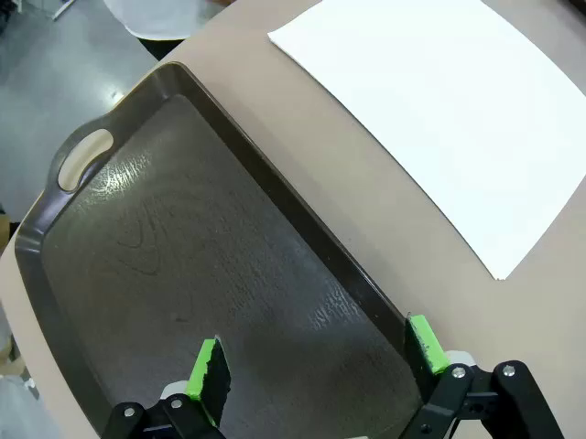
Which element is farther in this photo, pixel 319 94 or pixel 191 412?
pixel 319 94

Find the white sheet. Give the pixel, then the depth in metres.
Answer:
(449, 101), 0.243 metres

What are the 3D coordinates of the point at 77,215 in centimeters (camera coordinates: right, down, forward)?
(-22.5, -2.0, 28.4)

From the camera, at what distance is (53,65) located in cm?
149.1

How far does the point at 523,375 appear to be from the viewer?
0.081 m

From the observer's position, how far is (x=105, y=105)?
1348 mm

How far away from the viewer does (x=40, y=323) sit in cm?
25.0

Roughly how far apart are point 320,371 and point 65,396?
11.03 inches

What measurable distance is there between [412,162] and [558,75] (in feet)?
0.664

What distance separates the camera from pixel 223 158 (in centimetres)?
26.4

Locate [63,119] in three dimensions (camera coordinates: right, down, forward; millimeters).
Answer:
(-1274, -632, 1396)

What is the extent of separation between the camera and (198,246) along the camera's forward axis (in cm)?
25.9

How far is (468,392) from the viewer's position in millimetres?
85

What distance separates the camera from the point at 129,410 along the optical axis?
3.33 inches

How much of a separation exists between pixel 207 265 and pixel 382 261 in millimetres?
136

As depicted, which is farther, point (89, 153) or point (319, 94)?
point (89, 153)

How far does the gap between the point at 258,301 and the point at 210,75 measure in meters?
0.211

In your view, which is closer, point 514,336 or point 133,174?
point 514,336
